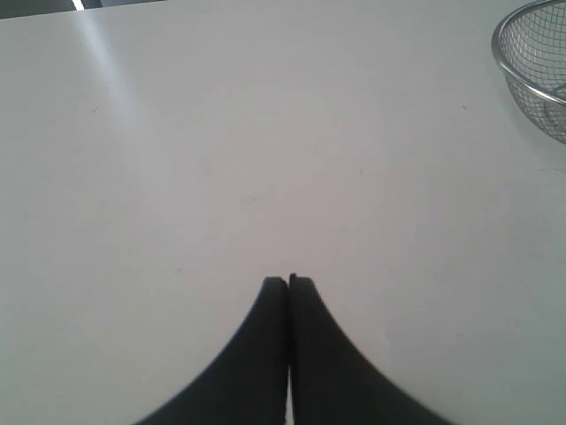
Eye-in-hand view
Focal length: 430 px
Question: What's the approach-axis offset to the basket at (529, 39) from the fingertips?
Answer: About 12.0 inches

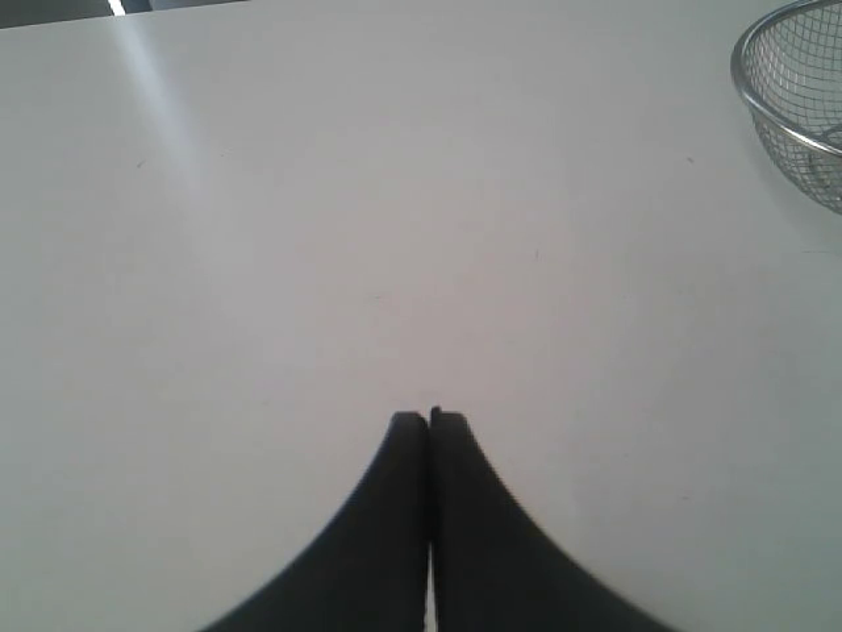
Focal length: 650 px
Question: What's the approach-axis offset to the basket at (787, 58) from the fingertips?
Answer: About 12.0 inches

